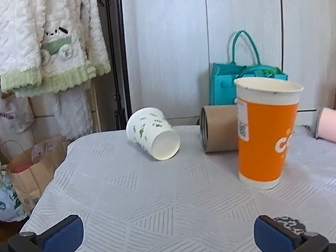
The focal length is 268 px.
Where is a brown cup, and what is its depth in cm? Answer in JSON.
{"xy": [218, 129], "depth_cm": 40.2}
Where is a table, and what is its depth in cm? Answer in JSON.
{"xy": [180, 192], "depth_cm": 33.9}
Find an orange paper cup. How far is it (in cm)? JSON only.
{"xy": [266, 134], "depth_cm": 29.7}
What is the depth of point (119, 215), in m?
0.303
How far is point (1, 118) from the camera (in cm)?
115.9
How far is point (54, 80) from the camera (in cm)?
71.7
